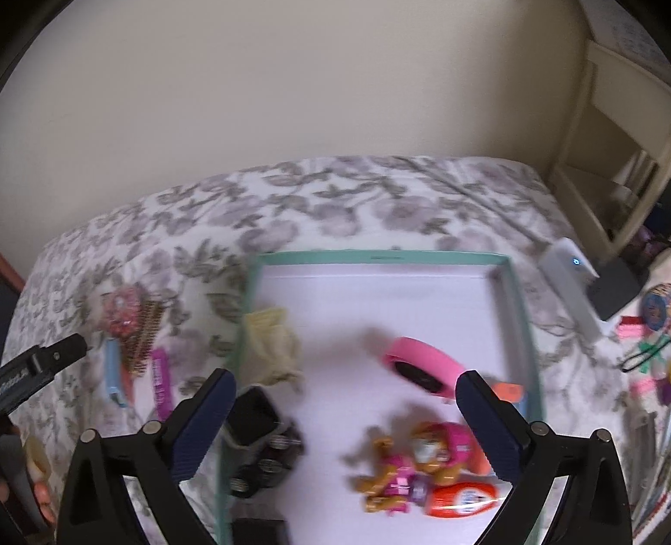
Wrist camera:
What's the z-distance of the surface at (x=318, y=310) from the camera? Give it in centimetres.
~22.8 cm
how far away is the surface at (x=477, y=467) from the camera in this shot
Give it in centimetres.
~12.3 cm
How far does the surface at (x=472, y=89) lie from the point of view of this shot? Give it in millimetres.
~286 mm
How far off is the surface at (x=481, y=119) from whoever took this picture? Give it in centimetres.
~32.1 cm
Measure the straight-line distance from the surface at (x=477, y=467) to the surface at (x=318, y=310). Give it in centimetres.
~17.9 cm
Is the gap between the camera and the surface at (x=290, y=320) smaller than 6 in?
No
